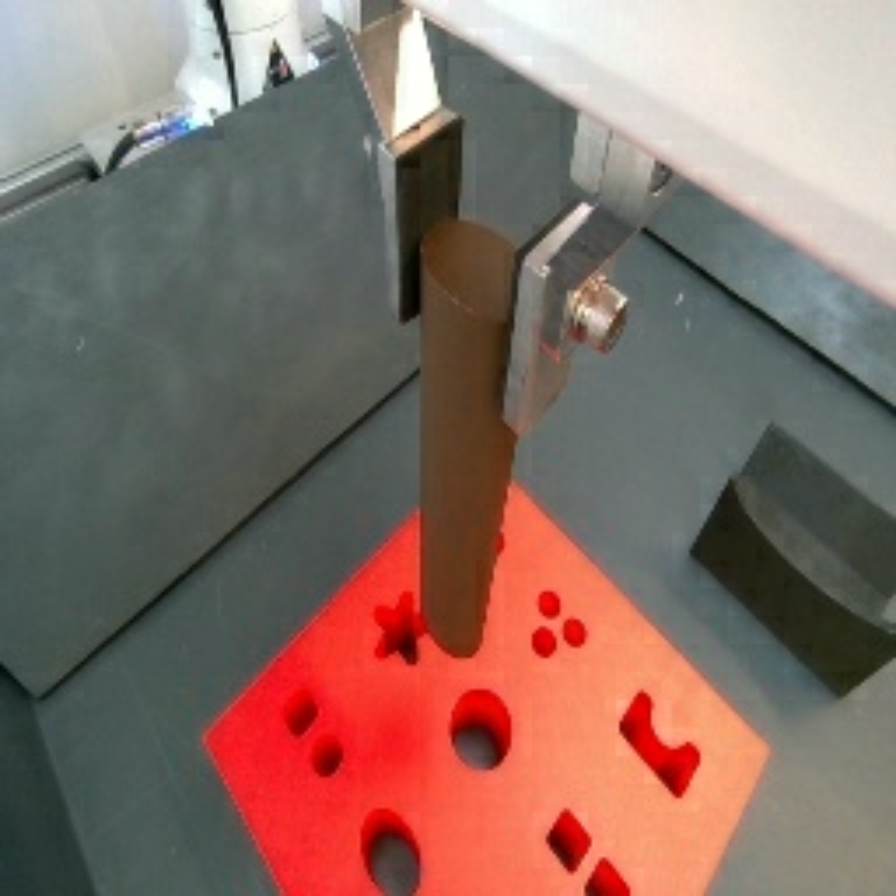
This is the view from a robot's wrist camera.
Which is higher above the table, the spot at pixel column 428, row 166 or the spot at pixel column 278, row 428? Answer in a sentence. It's the spot at pixel column 428, row 166.
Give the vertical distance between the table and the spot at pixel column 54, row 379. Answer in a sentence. It's 10.4 cm up.
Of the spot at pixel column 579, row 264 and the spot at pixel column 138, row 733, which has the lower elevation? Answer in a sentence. It's the spot at pixel column 138, row 733.
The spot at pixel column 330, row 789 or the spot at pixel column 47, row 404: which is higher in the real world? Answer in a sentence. It's the spot at pixel column 47, row 404.
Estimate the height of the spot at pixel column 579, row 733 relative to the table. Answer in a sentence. Its height is 5.0 cm.
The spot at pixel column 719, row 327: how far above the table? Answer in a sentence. It's 0.0 cm up.
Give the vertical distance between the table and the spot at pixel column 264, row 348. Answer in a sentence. It's 6.5 cm up.
